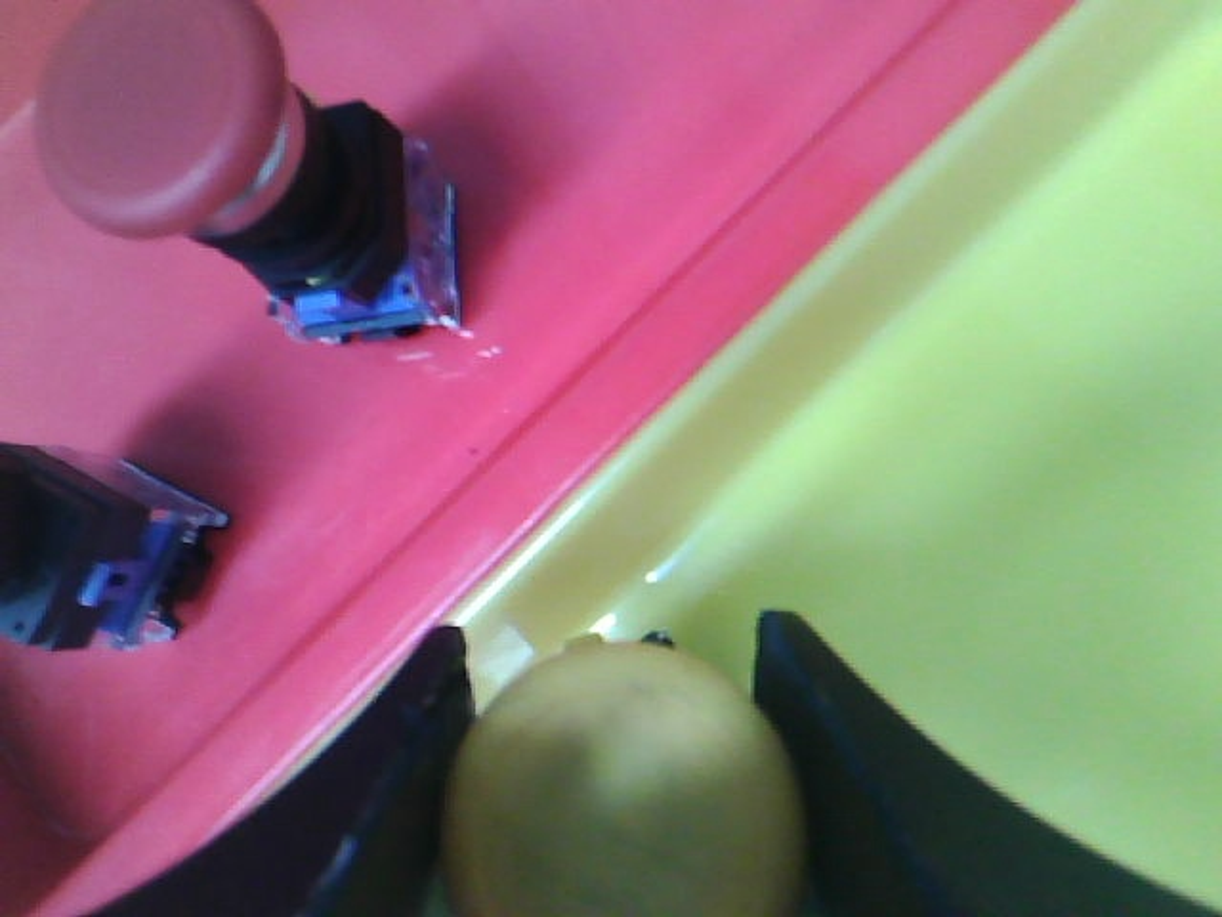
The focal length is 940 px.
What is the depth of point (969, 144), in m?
0.15
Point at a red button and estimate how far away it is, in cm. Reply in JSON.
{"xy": [161, 113], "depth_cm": 12.7}
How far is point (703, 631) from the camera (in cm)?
18.1
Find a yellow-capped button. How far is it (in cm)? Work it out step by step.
Location: (619, 795)
Opposite edges: (451, 775), (793, 775)
Apparent span = 793 - 451 = 342 px
True span ≈ 3.3 cm
Depth = focal length * true span / apparent span = 940 * 3.3 / 342 = 9.1 cm
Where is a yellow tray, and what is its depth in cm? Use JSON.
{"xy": [993, 419], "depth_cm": 17.6}
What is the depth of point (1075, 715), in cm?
16.6
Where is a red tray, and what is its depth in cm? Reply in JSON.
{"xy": [631, 172], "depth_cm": 19.4}
